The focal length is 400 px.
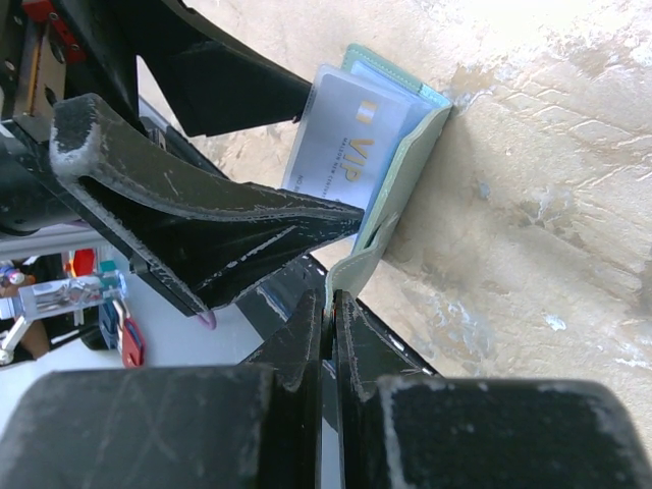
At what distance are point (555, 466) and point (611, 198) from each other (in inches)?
6.40

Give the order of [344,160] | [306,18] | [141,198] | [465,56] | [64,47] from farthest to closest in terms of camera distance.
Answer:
[306,18]
[344,160]
[465,56]
[64,47]
[141,198]

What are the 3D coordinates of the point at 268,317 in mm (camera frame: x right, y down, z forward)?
(-60, 60, 364)

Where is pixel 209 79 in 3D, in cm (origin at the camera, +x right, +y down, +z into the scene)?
(-5.8, -8.0, 18.7)

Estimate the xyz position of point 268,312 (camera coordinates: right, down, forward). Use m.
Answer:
(-0.059, 0.055, 0.362)

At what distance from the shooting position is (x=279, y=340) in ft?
0.311

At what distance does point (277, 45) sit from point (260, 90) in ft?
0.395

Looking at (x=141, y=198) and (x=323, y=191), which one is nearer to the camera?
(x=141, y=198)

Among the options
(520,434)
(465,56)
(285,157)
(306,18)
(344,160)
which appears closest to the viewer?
(520,434)

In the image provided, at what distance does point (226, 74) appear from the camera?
0.611ft

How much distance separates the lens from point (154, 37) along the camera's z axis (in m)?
0.165

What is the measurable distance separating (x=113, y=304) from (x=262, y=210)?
73.5 cm

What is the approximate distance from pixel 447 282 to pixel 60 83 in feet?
0.623

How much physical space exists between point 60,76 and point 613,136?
19.2 centimetres

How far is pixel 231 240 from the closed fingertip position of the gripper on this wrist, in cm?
4.3

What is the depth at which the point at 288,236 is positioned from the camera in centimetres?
16.4

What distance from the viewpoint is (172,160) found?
0.381ft

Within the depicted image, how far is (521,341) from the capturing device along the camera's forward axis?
196 mm

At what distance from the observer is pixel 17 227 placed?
14.1 centimetres

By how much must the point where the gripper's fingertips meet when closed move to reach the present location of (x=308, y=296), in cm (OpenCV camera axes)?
(-0.7, -0.2, -1.5)

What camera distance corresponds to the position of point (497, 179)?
0.622ft

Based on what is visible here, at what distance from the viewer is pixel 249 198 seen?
0.135m

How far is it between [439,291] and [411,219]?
0.146ft

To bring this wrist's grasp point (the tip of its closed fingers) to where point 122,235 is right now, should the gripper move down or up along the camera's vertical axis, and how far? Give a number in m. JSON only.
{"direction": "up", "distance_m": 0.022}

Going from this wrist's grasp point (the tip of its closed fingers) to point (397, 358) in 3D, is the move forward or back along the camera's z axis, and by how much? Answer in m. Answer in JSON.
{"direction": "back", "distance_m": 0.063}

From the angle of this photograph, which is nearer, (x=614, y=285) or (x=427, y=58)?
(x=614, y=285)

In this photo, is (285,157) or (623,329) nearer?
(623,329)
